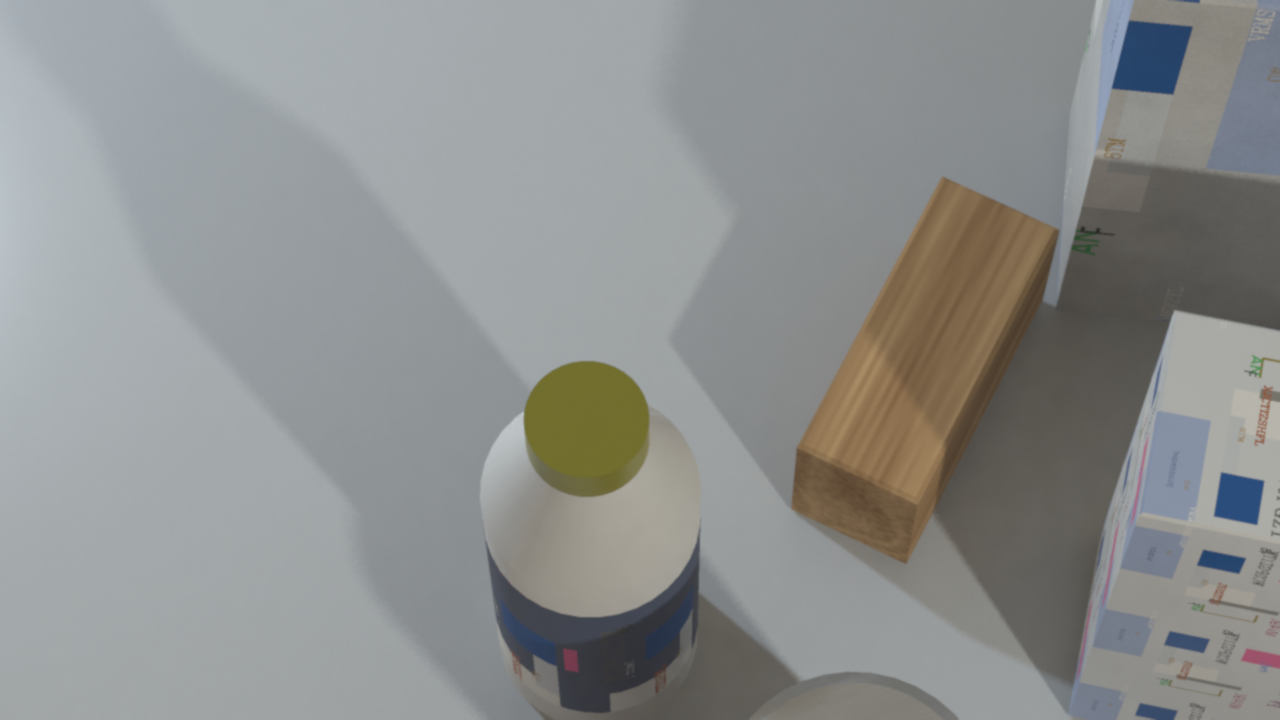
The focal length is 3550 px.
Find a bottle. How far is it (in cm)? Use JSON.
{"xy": [593, 547], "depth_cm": 86.5}
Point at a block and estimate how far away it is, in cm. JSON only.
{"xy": [923, 369], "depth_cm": 96.7}
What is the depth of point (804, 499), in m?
0.99
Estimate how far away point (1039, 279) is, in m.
0.99
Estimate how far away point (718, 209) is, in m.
1.04
